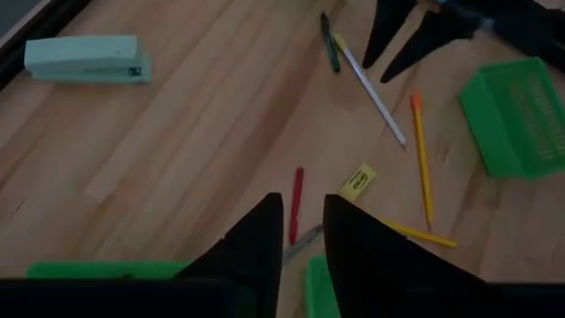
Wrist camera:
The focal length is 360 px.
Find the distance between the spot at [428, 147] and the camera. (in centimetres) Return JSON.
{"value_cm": 47.3}

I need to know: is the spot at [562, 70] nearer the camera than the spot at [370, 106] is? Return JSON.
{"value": false}

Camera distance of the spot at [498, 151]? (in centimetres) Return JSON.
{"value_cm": 45.9}

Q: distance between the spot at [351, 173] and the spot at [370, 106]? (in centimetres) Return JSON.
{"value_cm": 9.7}

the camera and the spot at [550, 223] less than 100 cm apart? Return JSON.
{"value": true}

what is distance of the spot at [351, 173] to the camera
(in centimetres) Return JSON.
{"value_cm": 43.7}

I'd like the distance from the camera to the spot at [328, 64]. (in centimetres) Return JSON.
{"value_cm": 46.9}

